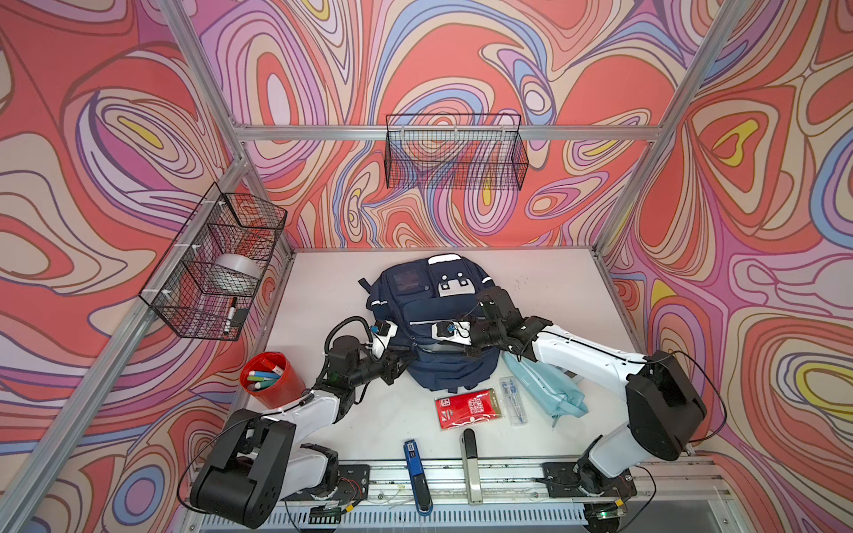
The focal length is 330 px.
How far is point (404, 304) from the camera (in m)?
0.938
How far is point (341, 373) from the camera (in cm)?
68.3
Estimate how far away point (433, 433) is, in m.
0.821
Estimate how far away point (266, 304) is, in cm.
111.9
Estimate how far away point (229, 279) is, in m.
0.724
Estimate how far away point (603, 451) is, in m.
0.609
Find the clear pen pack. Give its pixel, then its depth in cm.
(510, 388), 88.5 cm
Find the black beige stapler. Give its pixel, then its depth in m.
(471, 449), 0.748 m
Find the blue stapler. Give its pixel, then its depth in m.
(419, 481), 0.727 m
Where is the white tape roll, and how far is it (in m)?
(251, 265), 0.758 m
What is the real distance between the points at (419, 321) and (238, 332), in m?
0.416
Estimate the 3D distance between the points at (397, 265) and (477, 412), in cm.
52.7
